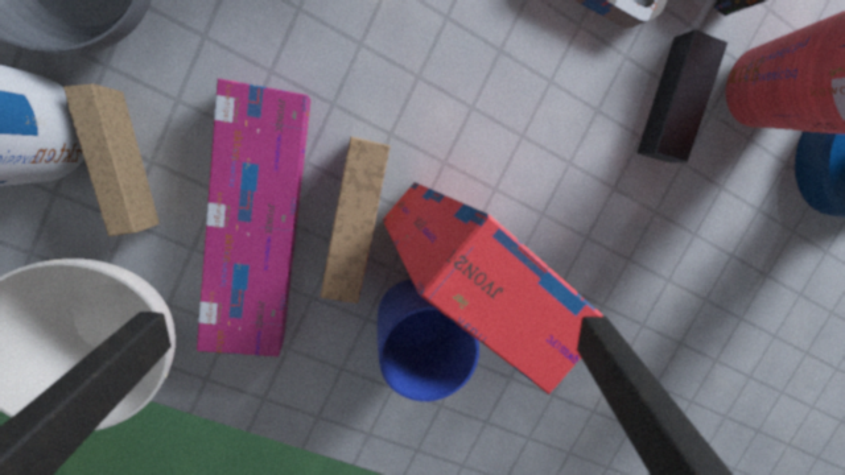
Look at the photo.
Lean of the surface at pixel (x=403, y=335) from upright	90 degrees
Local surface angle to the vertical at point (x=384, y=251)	90 degrees
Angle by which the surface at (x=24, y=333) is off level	57 degrees
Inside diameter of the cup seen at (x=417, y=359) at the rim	0.05 metres
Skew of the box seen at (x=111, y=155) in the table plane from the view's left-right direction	82 degrees
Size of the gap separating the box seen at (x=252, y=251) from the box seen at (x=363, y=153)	0.02 metres
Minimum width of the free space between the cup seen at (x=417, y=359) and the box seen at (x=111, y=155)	0.13 metres
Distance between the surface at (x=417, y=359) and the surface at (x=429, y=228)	0.13 metres
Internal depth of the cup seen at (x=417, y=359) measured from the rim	0.05 metres
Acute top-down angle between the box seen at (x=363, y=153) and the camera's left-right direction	77 degrees
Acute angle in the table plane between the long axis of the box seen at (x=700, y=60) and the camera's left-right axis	76 degrees
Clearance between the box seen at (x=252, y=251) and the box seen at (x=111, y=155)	0.03 metres
